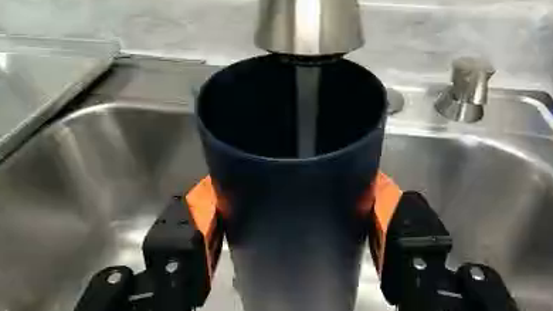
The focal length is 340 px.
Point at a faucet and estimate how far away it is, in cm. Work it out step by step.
Location: (464, 98)
Endpoints: (455, 121), (473, 56)
Apparent size = sqrt((473 - 455)^2 + (121 - 56)^2) = 67 px
Actual size: about 7.2 cm
Distance from the camera = focal length * actual size / apparent size = 340 * 7.2 / 67 = 36.5 cm
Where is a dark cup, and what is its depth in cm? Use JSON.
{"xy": [297, 212], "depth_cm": 12.5}
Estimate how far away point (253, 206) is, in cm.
12.8
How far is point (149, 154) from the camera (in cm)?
43.4
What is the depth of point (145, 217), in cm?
48.0
